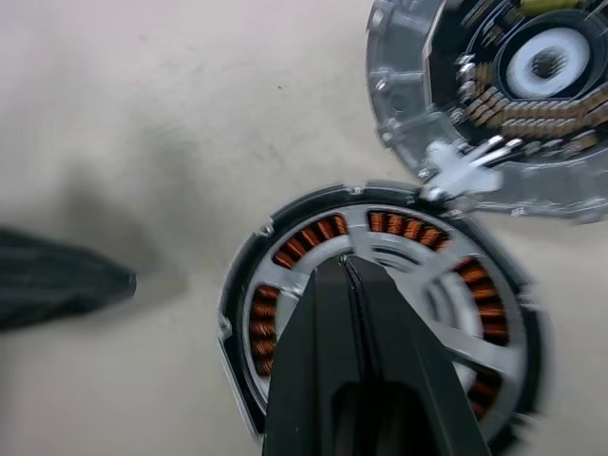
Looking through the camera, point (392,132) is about 131 mm away.
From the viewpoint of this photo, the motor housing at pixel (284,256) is 122 mm away.
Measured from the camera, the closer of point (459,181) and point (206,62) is point (459,181).
